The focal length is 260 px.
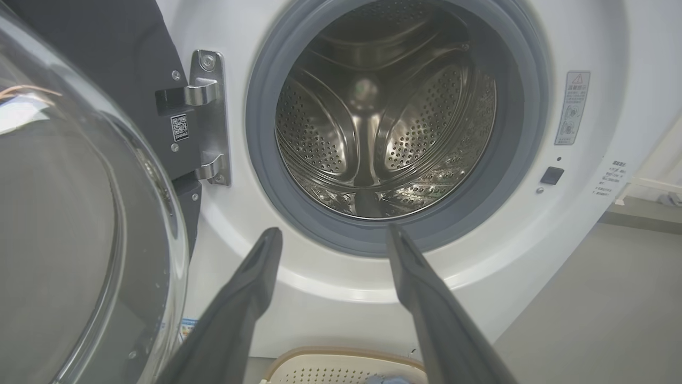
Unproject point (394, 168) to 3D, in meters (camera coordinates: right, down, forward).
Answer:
(0.130, -0.057, 0.651)

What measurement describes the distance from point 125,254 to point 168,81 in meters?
0.12

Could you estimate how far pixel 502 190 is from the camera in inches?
12.63

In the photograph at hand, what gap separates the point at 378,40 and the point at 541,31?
31.0 cm

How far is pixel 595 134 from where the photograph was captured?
0.28m

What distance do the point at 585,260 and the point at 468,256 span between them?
0.90m

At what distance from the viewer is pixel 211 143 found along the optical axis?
0.26m

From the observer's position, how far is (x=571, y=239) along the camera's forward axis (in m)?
0.35

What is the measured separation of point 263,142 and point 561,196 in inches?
14.27

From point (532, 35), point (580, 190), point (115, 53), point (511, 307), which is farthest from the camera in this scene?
point (511, 307)

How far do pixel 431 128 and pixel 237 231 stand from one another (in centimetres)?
47.5

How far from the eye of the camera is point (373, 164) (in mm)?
645

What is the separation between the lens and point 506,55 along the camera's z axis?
0.24 m

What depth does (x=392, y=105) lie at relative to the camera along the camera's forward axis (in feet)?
1.87

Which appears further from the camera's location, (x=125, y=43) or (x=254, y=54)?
(x=254, y=54)

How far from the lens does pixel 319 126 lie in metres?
0.58

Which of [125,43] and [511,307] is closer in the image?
[125,43]

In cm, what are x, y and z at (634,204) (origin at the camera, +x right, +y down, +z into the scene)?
(132.3, 5.9, 113.5)

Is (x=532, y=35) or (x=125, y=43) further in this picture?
(x=532, y=35)

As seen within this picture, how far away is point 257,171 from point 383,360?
13.93 inches

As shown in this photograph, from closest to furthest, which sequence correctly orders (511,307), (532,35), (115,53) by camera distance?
1. (115,53)
2. (532,35)
3. (511,307)

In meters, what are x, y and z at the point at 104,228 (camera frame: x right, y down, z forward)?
(-0.152, 0.023, 0.164)

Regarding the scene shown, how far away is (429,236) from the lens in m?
0.36
